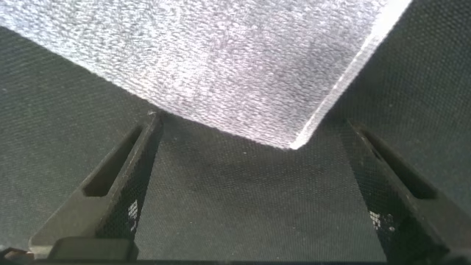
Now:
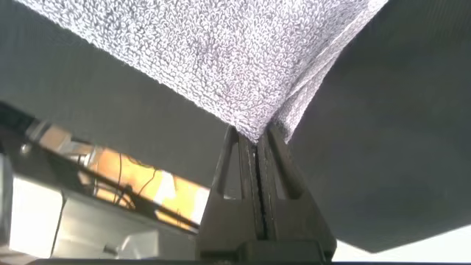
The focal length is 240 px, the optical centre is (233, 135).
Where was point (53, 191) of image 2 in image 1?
out of view
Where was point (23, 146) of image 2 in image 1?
out of view
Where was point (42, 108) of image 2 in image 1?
out of view
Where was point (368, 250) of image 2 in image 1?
out of view
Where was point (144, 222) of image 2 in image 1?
out of view
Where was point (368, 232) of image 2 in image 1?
out of view
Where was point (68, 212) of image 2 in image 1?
out of view
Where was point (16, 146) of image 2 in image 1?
out of view
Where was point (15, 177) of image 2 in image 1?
out of view
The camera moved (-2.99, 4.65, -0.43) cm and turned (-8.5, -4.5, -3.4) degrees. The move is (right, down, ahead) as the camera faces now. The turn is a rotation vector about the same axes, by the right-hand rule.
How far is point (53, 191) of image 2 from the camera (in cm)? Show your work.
Match in image 1: out of view, so can't triangulate
Depth by eye ~ 27.2 cm
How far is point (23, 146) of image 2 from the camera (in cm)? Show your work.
Match in image 1: out of view, so can't triangulate
Depth by eye ~ 29.3 cm
